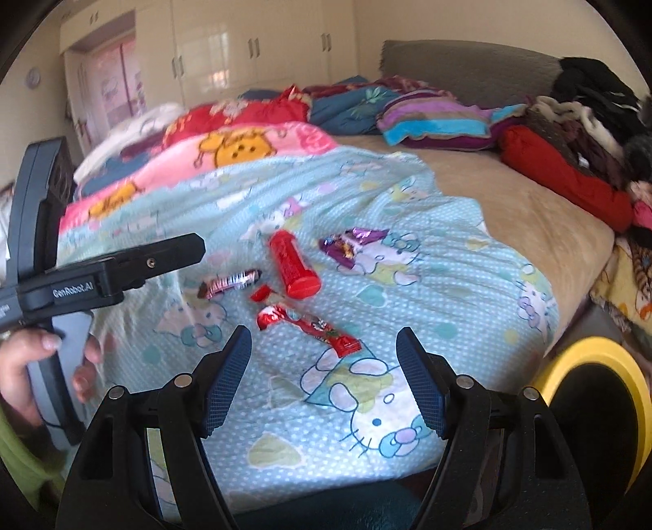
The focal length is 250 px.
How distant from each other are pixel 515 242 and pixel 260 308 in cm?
36.7

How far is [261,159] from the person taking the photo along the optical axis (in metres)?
0.53

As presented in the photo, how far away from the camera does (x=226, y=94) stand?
199.3 cm

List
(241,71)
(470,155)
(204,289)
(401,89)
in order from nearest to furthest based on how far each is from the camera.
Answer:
(204,289), (470,155), (401,89), (241,71)

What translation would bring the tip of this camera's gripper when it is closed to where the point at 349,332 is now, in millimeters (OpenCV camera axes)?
(20, 19, 81)

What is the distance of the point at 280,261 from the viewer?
260 mm

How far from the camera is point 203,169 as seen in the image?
0.53 m

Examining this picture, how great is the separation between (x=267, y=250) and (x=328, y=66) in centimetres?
292.8

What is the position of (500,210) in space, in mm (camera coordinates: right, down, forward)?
(325, -106, 369)

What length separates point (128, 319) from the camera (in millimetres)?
232

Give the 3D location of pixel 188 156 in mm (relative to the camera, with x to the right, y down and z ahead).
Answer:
(-341, -280, 517)

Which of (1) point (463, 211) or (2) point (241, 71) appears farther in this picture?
(2) point (241, 71)

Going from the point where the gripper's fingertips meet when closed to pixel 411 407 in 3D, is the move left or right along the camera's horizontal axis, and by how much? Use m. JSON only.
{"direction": "right", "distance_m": 0.067}

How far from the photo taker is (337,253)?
0.29m

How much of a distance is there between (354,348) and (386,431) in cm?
7.2

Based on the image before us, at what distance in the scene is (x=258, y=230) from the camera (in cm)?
34.0

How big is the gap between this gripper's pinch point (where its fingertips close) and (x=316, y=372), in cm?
7.4

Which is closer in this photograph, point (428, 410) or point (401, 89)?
point (428, 410)

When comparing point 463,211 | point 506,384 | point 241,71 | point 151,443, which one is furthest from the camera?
point 241,71

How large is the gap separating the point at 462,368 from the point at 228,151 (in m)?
0.62

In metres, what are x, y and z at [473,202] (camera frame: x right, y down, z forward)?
(0.217, -0.095, 0.309)

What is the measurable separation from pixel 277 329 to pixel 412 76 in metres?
2.06

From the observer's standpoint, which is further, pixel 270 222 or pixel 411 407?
pixel 270 222

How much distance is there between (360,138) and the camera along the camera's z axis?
2.463 feet

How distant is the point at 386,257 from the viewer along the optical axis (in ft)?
0.93

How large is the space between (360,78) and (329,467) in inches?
74.96

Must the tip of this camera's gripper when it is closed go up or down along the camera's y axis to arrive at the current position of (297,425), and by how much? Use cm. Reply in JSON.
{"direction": "down", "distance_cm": 7.6}
